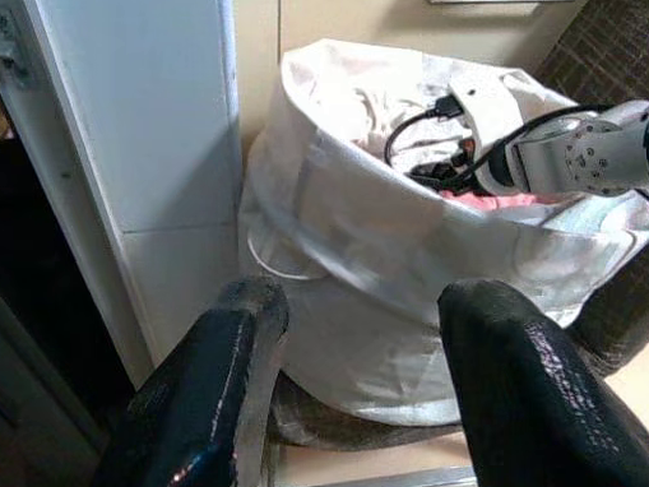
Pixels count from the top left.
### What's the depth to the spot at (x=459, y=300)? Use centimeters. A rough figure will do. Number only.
9

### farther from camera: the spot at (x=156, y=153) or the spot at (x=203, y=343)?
spot at (x=156, y=153)

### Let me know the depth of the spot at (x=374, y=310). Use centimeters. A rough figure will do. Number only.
42

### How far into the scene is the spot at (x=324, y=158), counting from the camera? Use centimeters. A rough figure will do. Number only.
38

